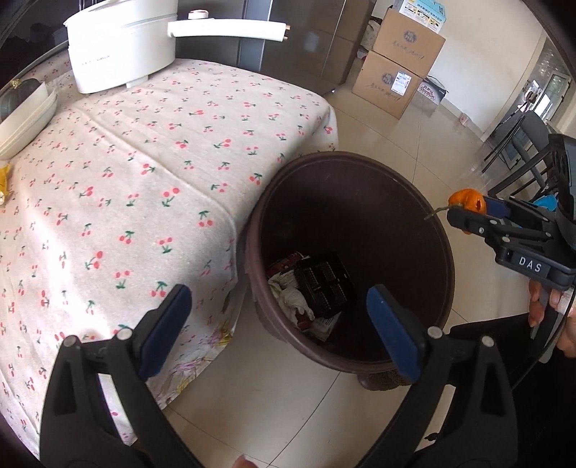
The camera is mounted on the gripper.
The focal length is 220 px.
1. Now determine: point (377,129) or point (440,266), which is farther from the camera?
point (377,129)
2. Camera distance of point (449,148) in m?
1.057 meters
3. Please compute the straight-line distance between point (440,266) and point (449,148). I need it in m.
1.347 meters
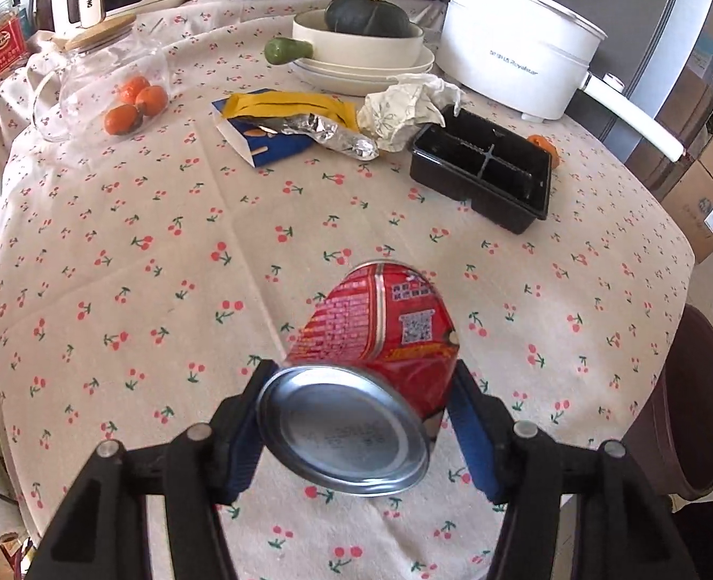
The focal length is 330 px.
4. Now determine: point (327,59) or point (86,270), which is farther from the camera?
point (327,59)
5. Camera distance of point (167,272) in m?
0.188 meters
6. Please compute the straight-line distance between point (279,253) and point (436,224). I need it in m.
0.115 meters
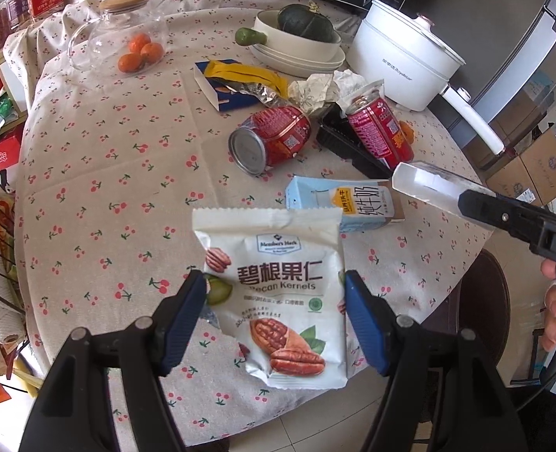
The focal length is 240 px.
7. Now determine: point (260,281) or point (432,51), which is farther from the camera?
point (432,51)
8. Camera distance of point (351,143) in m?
0.249 meters
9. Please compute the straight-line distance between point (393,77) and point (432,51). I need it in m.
0.098 meters
